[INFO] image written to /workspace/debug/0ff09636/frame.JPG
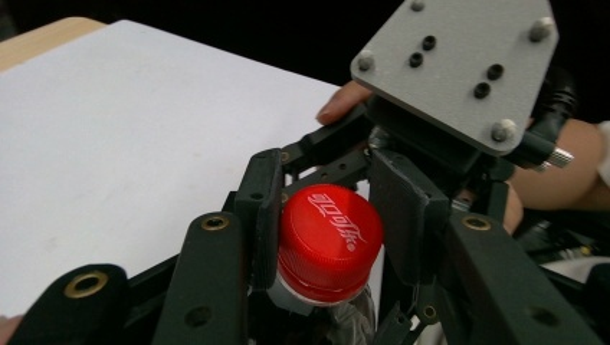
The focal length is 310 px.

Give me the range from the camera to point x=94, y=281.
Roughly 0.061 metres.

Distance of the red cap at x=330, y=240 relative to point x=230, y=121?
It comes to 0.343 metres.

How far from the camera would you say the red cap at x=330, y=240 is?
That's 0.089 metres.

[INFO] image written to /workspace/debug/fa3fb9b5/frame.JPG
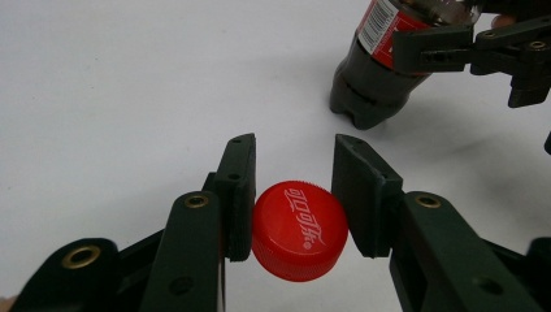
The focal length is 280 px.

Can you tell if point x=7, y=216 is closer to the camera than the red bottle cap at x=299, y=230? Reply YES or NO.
NO

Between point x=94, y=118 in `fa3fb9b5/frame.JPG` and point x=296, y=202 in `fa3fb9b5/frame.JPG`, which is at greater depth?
Point x=94, y=118 in `fa3fb9b5/frame.JPG` sits farther back.

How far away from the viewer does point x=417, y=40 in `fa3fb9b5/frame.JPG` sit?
Point x=417, y=40 in `fa3fb9b5/frame.JPG` sits about 0.159 metres away.

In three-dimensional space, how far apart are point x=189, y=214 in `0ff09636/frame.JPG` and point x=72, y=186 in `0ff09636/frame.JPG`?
Best guess: 0.112 metres.

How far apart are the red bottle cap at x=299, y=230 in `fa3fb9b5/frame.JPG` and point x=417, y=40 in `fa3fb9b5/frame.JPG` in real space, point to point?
Estimated: 0.135 metres.

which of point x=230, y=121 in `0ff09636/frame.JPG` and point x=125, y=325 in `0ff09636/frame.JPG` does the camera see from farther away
Looks like point x=230, y=121 in `0ff09636/frame.JPG`.

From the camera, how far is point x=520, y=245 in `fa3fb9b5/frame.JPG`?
About 0.215 metres.

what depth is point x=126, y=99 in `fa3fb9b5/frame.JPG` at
The camera is 0.202 metres from point x=126, y=99 in `fa3fb9b5/frame.JPG`.

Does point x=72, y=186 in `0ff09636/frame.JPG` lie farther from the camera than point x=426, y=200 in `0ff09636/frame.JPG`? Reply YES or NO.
YES

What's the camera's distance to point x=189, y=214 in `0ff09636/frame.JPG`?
It's 0.302 metres away.

